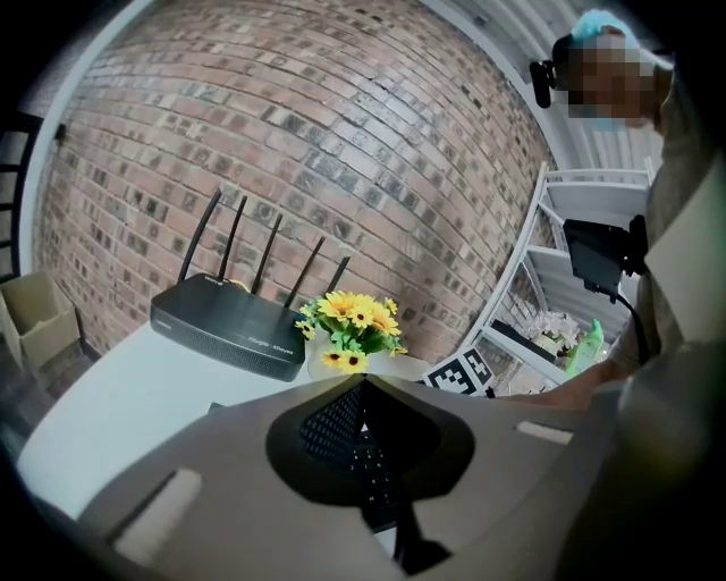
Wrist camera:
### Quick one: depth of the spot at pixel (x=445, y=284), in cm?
It's 58.9cm away.

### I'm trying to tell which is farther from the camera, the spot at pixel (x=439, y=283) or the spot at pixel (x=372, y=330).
The spot at pixel (x=439, y=283), it's more distant.

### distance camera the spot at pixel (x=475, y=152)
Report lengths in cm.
The spot at pixel (x=475, y=152) sits about 46.9cm away.

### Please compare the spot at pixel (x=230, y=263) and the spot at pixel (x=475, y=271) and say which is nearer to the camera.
The spot at pixel (x=230, y=263) is nearer the lens.

